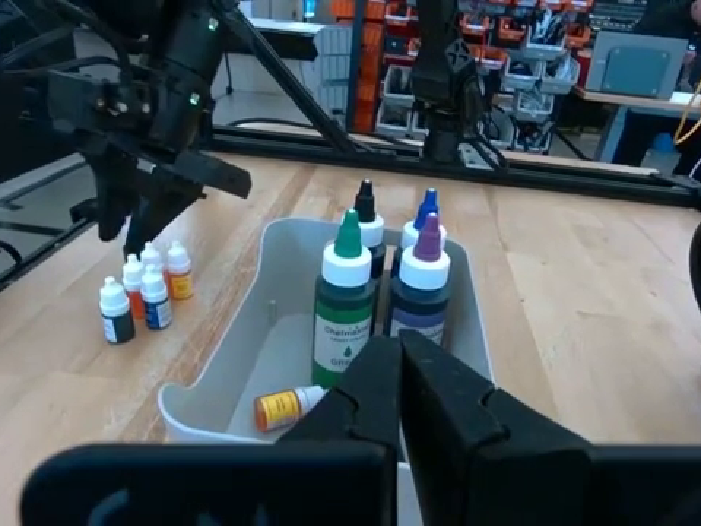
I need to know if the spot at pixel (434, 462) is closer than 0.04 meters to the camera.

No

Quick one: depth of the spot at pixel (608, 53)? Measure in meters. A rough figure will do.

1.98 meters

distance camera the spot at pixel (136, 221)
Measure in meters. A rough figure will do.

0.38 meters

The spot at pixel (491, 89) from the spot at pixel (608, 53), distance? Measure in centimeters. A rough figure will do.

49 centimeters

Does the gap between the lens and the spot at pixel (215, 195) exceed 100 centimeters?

No

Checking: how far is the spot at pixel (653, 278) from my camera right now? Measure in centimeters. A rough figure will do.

47 centimeters

